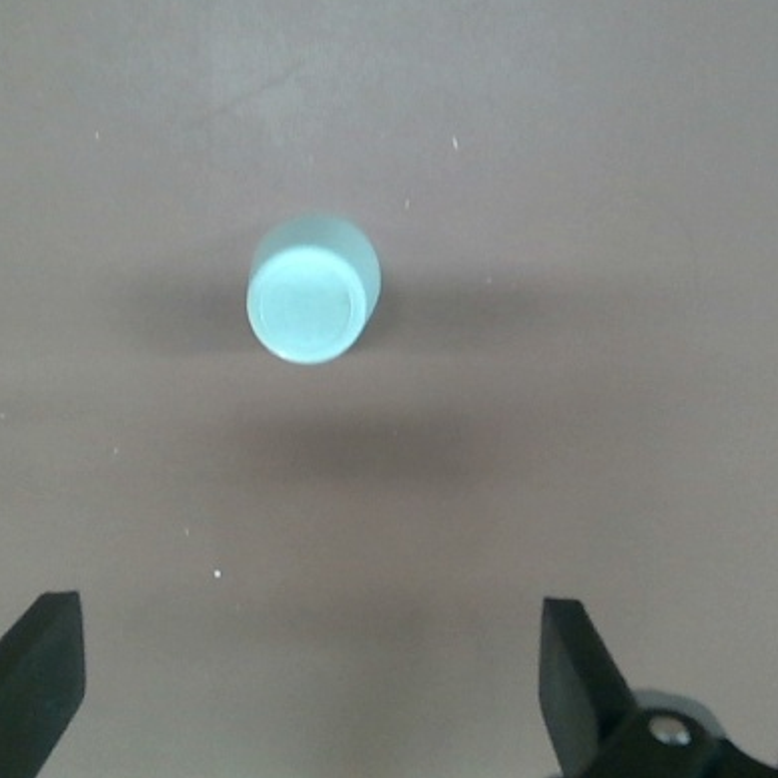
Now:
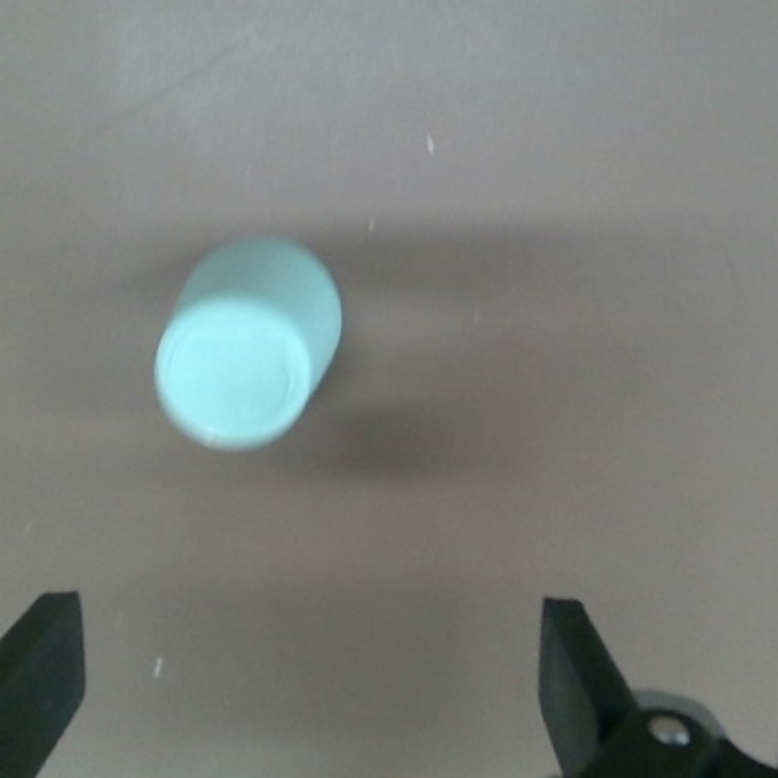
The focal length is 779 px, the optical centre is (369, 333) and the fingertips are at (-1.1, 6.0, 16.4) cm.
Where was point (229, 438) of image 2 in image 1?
[300, 358]
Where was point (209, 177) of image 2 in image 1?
[280, 164]
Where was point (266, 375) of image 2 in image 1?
[333, 306]
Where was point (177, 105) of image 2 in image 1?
[258, 106]
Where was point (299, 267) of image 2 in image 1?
[354, 234]
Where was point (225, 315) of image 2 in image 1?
[303, 259]
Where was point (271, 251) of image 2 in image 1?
[329, 224]
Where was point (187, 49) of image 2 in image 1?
[267, 61]
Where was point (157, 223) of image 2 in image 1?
[236, 200]
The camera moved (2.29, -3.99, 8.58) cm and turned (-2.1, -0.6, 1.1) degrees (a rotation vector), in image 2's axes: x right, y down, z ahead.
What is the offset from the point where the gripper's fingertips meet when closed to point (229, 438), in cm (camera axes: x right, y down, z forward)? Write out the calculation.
In image 1: (300, 358)
Lens distortion: small
Without the rotation = (300, 358) rotated by (2.1, 0.6, -1.1) degrees = (308, 331)
Parallax in y = 331 - 438 = -107 px
Pixels from centre = 331 - 333 = -2 px
Depth = (focal length * move down - pixels from centre * move ahead) / parallax = (779 * (-3.99) - (-2) * 8.58) / (-107) = (-3108.21 - (-17.16)) / (-107) = -3091.05 / (-107) = 28.9 cm
Right of the camera = (x - centre x) * depth / focal length = (229 - 369) * 28.9 / 779 = -5.2 cm
Down from the camera = (y - centre y) * depth / focal length = (438 - 333) * 28.9 / 779 = 3.9 cm
From the fingertips = (right, down, depth) - fingertips = (-5.2, 3.9, 28.9) - (-1.1, 6.0, 16.4) = (-4.1, -2.1, 12.5) cm
Between the fingers? no
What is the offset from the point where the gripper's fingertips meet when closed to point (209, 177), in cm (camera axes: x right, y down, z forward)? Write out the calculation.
In image 1: (280, 164)
Lens distortion: small
Without the rotation = (280, 164) rotated by (2.1, 0.6, -1.1) degrees = (284, 136)
Parallax in x = 284 - 209 = 75 px
Pixels from centre = 284 - 369 = -85 px
Depth = (focal length * move right - pixels from centre * move ahead) / parallax = (779 * 2.29 - (-85) * 8.58) / 75 = (1783.91 - (-729.3)) / 75 = 2513.21 / 75 = 33.5 cm
Right of the camera = (x - centre x) * depth / focal length = (209 - 369) * 33.5 / 779 = -6.9 cm
Down from the camera = (y - centre y) * depth / focal length = (177 - 333) * 33.5 / 779 = -6.7 cm
From the fingertips = (right, down, depth) - fingertips = (-6.9, -6.7, 33.5) - (-1.1, 6.0, 16.4) = (-5.8, -12.7, 17.1) cm
Between the fingers? no
